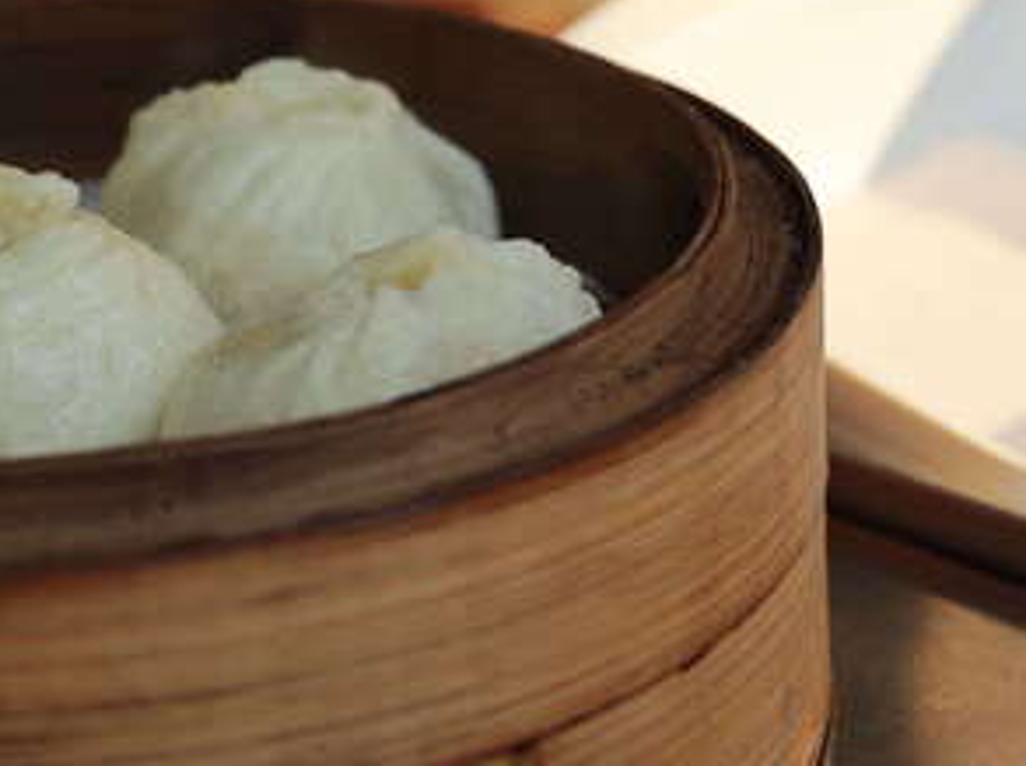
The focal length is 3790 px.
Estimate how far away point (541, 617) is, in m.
0.489
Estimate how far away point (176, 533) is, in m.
0.471
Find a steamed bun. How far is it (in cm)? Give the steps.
Position in the image: (383, 334)
Edges: (166, 407), (572, 271)
Size in the image = sqrt((572 - 166)**2 + (407 - 271)**2) = 428 px
Real size ~ 6.0 cm
Distance = focal length * real size / size in the image = 3790 * 6.0 / 428 = 53.1 cm
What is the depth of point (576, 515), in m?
0.486
